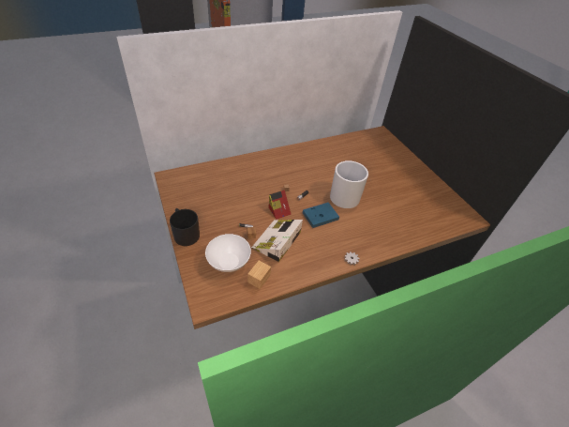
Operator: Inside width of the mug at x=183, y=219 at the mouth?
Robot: ~7.8 cm.
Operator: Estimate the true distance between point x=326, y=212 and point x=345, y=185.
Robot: ~10.9 cm.
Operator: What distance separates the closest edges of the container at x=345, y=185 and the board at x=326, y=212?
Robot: ~2.4 cm.
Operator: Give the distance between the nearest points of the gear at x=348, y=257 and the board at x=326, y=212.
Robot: ~13.2 cm.
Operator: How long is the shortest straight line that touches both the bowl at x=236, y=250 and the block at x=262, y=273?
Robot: ~2.3 cm.
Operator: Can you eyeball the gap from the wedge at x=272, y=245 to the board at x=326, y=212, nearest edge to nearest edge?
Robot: ~4.5 cm.
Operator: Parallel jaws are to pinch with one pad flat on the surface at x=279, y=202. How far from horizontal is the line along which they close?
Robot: ~43°.
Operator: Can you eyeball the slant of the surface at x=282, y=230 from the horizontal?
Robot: ~31°.
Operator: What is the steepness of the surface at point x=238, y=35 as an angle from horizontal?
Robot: ~90°.
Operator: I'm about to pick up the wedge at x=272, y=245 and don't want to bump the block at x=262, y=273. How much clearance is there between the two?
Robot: ~5.3 cm.
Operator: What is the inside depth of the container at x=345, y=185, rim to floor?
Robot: ~11.7 cm.
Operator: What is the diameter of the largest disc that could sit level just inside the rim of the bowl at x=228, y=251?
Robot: ~12.5 cm.
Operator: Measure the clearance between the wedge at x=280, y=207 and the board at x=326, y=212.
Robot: ~3.8 cm.
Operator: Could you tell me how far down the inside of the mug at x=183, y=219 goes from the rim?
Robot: ~7.4 cm.
